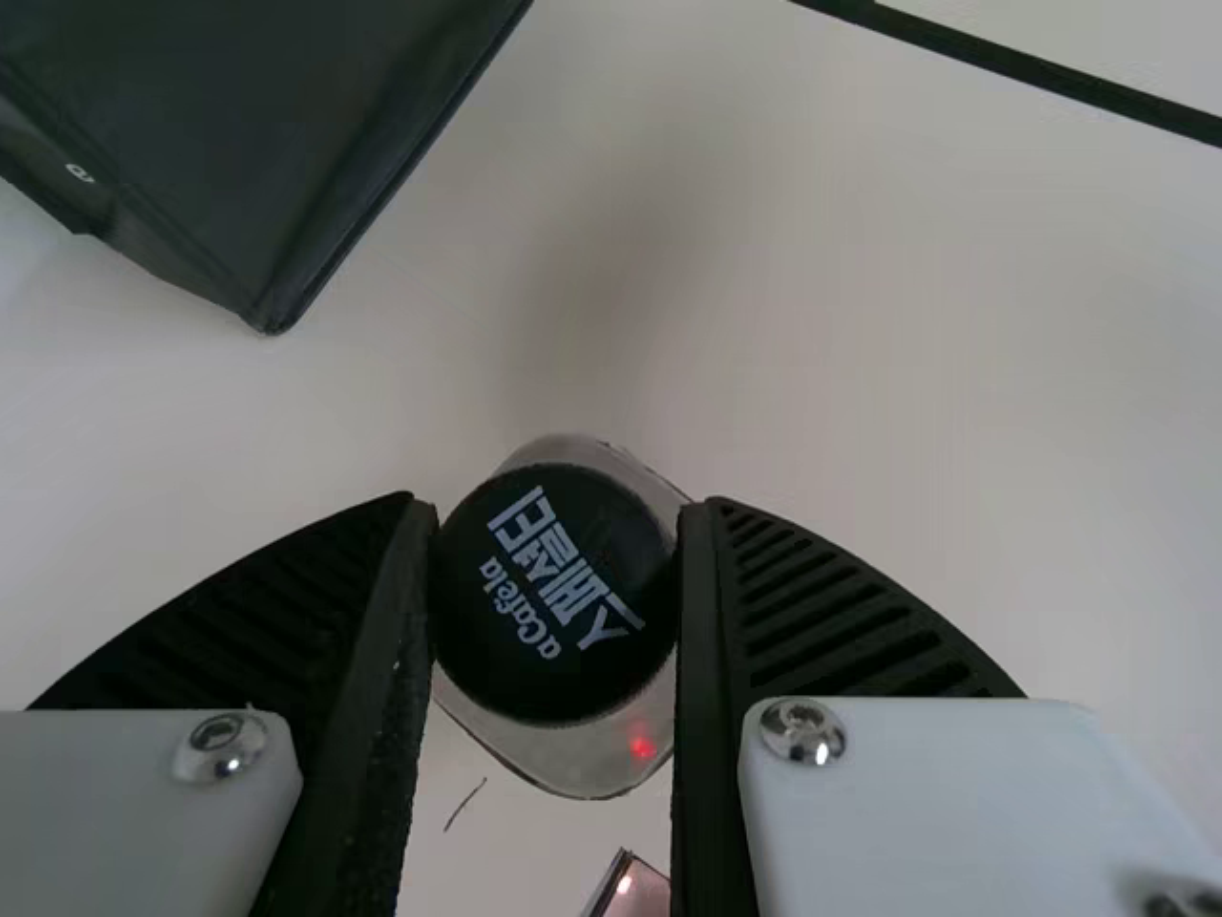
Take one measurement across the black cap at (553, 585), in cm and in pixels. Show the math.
Actual size: about 3.9 cm
Opposite edges: (553, 465), (553, 723)
Apparent size = 723 - 465 = 258 px
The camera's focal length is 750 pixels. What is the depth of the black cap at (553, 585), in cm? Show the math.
Distance = focal length * actual size / apparent size = 750 * 3.9 / 258 = 11.3 cm
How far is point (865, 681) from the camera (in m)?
0.083
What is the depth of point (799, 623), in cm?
9.3
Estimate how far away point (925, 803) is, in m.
0.062
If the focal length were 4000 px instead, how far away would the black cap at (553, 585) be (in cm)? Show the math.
Distance = focal length * actual size / apparent size = 4000 * 3.9 / 258 = 60.5 cm
